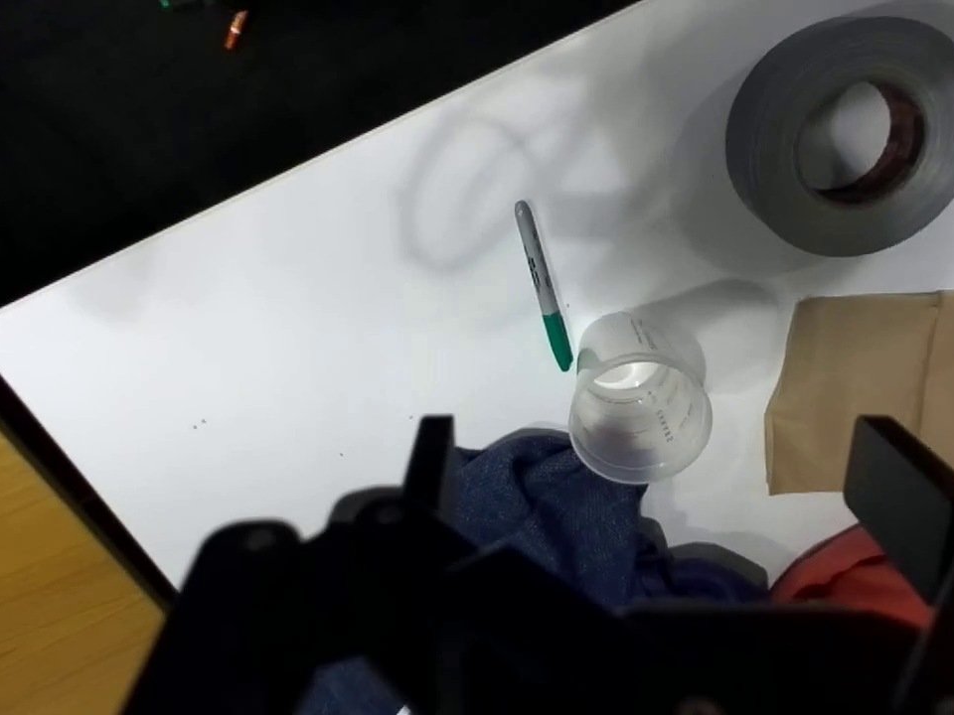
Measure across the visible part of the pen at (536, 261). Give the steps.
Real span ≈ 14.0 cm
Edge pixels: (520, 200), (567, 371)
Span in pixels = √((567 − 520)² + (371 − 200)²) = 177 px
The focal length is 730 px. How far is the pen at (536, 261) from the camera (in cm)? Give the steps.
Distance from the camera = focal length × real span ÷ span in pixels = 730 × 14.0 ÷ 177 = 57.7 cm
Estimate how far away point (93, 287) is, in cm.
55.9
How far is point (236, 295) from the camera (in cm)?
56.1
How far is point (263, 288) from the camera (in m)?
0.56
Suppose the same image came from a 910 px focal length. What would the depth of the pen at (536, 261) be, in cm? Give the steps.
Distance from the camera = focal length × real span ÷ span in pixels = 910 × 14.0 ÷ 177 = 72.0 cm
